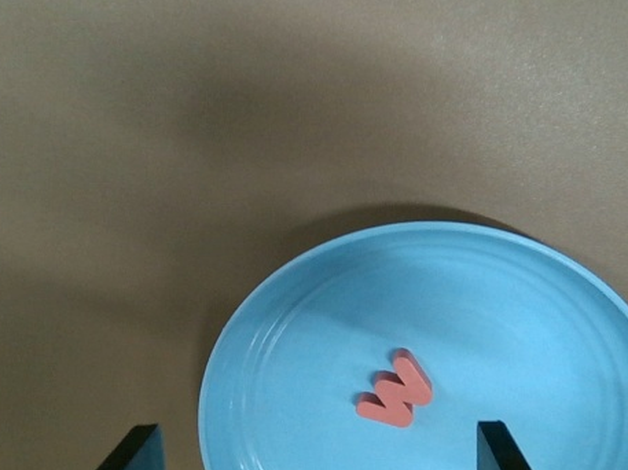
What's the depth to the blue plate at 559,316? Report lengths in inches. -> Approximately 8.2 in.
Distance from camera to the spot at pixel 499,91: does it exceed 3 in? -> Yes.
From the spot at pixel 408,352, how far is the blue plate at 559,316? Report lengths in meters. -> Approximately 0.064 m.
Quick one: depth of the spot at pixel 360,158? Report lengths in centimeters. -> Approximately 21.4 cm.
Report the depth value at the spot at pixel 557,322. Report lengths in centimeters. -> Approximately 21.0 cm.
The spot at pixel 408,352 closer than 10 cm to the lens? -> No.
